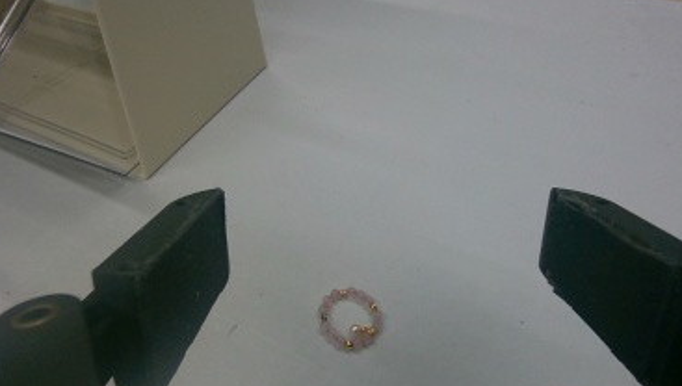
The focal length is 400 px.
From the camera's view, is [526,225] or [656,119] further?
[656,119]

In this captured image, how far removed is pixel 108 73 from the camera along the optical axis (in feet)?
0.975

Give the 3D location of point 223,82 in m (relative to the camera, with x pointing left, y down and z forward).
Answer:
(0.076, -0.072, 0.261)

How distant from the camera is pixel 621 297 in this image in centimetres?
7.2

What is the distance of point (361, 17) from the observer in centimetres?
33.2

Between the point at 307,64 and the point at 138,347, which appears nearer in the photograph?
the point at 138,347

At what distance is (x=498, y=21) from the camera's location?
315 mm

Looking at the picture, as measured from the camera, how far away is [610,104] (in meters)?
0.243

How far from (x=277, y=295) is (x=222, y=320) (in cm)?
2.5

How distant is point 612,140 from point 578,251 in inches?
7.12

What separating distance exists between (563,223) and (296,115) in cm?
19.4

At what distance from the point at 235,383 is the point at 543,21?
32.7cm

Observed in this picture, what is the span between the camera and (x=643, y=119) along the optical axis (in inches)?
9.15

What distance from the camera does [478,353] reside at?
15.4 centimetres

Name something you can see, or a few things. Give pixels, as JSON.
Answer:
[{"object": "small pink bead ring", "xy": [348, 321]}]

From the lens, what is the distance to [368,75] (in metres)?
0.279

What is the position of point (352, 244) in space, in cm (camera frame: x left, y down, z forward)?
(-0.5, 2.4, 19.1)

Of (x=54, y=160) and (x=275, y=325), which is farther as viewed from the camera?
(x=54, y=160)
